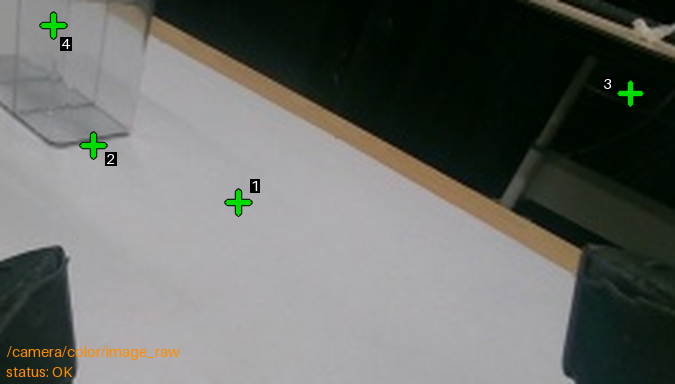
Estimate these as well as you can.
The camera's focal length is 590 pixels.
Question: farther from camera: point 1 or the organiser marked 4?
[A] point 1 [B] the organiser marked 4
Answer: A

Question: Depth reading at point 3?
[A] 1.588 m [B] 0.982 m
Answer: A

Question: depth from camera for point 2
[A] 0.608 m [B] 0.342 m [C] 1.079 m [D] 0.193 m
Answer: B

